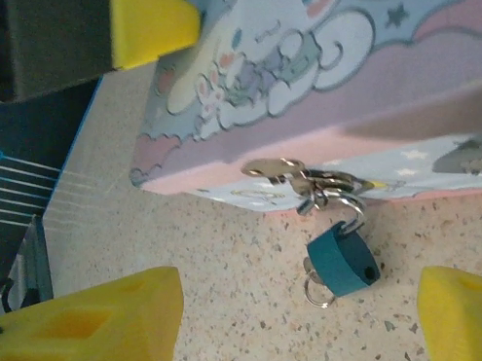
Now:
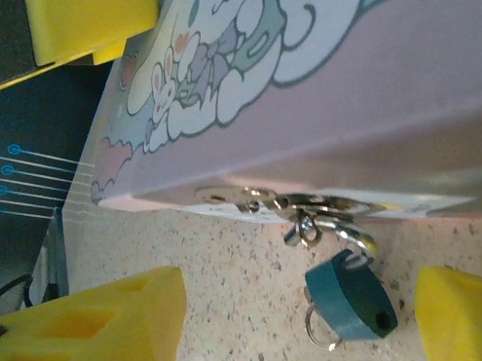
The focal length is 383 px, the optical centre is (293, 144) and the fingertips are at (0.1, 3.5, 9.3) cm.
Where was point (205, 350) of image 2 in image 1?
[208, 326]
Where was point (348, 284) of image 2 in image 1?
[344, 246]
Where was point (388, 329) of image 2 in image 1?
[372, 279]
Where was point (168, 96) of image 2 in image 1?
[217, 99]
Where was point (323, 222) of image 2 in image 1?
[330, 192]
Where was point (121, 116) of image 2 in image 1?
[161, 116]
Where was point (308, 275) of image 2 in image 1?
[309, 245]
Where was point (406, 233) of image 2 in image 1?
[386, 212]
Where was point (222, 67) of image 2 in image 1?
[270, 79]
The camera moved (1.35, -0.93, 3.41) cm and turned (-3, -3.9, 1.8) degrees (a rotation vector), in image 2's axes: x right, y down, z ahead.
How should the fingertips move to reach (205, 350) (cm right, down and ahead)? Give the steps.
In image 1: (208, 326)
Lens distortion: small
Corrected for the turn = (208, 326) rotated by (3, 3.9, -1.8) degrees = (242, 302)
Disparity in y = 302 - 350 = -48 px
Pixels from centre = 302 - 144 = 158 px
Depth = (focal length * move down - pixels from centre * move ahead) / disparity = (383 * (-0.93) - 158 * 3.41) / (-48) = (-356.19 - 538.78) / (-48) = -894.97 / (-48) = 18.6 cm
Right of the camera ~ -4.3 cm
Down from the camera ~ 10.2 cm
From the fingertips = (right, down, depth) - fingertips = (-4.3, 10.2, 18.6) - (0.1, 3.5, 9.3) = (-4.4, 6.7, 9.3) cm
Between the fingers? no
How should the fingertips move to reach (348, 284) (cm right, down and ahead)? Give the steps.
In image 1: (344, 246)
Lens distortion: small
Corrected for the turn = (344, 246) rotated by (3, 3.9, -1.8) degrees = (373, 224)
Disparity in y = 224 - 284 = -60 px
Pixels from centre = 224 - 144 = 80 px
Depth = (focal length * move down - pixels from centre * move ahead) / disparity = (383 * (-0.93) - 80 * 3.41) / (-60) = (-356.19 - 272.8) / (-60) = -628.99 / (-60) = 10.5 cm
Right of the camera = (x - centre x) * depth / focal length = (348 - 293) * 10.5 / 383 = 1.5 cm
Down from the camera = (y - centre y) * depth / focal length = (284 - 144) * 10.5 / 383 = 3.8 cm
From the fingertips = (right, down, depth) - fingertips = (1.5, 3.8, 10.5) - (0.1, 3.5, 9.3) = (1.4, 0.3, 1.2) cm
Between the fingers? maybe
